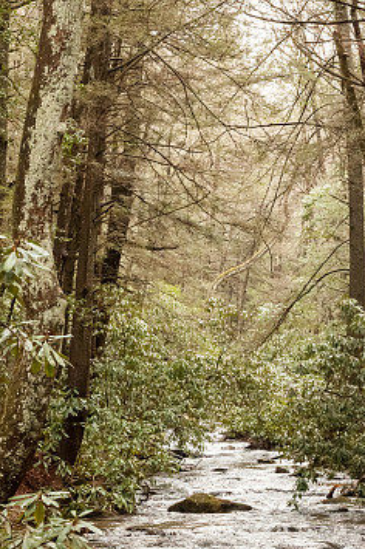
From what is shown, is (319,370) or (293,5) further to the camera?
(319,370)

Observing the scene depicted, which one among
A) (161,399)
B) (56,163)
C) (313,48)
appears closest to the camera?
(56,163)

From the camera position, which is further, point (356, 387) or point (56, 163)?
point (356, 387)

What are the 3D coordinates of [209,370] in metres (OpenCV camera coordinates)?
(0.52, 1.79, 17.20)

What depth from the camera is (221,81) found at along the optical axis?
13.3 m

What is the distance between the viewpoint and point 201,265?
1856 cm

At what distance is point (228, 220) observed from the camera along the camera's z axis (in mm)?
14591

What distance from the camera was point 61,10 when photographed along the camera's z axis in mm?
6361

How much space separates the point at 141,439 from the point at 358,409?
135 inches

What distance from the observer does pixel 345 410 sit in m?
14.3

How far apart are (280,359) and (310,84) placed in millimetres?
8232

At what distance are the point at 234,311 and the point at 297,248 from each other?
878 cm

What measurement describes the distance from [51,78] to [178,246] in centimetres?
997

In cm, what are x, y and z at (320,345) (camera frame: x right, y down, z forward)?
(222, 114, 1460)

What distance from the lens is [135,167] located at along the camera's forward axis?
1488 centimetres

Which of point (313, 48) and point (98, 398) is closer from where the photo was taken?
point (313, 48)

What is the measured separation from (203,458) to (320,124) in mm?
13597

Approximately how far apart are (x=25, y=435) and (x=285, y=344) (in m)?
13.5

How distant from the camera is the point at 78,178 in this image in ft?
47.8

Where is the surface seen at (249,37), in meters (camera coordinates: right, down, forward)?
(0.96, -3.37, 12.84)

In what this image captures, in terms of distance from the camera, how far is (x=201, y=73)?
13901 millimetres

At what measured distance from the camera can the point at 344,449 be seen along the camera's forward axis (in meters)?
14.4

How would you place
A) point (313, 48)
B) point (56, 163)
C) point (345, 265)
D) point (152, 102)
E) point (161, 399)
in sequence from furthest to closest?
point (345, 265)
point (161, 399)
point (152, 102)
point (313, 48)
point (56, 163)
